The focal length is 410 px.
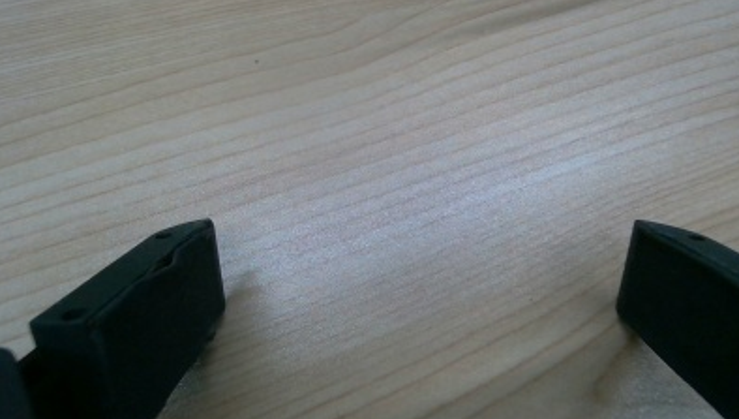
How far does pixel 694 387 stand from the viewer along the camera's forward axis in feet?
0.22

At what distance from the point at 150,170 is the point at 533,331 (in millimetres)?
109

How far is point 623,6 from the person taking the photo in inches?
5.61

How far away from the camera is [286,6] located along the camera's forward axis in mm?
144

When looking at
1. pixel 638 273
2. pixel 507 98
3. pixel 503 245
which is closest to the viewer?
pixel 638 273

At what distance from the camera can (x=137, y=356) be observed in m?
0.06

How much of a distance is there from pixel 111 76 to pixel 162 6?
0.03m

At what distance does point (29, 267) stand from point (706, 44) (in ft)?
0.70

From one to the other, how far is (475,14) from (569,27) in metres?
0.03

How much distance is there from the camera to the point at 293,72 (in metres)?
0.13

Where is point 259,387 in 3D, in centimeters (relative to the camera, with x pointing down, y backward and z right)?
(3.9, -9.0, -2.4)

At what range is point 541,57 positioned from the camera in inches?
5.19

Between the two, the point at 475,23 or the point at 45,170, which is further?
the point at 475,23

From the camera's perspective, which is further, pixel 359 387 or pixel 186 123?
pixel 186 123

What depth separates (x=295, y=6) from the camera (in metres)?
0.14

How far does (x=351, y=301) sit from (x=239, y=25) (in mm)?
104

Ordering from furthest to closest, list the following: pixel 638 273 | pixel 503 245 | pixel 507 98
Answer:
pixel 507 98
pixel 503 245
pixel 638 273

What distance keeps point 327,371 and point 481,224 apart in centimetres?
5.2

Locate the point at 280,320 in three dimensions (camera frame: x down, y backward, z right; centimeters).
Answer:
(2.6, -9.6, -2.1)

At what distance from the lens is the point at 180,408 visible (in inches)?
3.48

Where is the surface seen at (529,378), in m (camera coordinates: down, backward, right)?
(0.038, -0.089, 0.036)

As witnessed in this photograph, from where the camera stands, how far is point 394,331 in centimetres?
9.4

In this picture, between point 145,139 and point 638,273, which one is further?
point 145,139
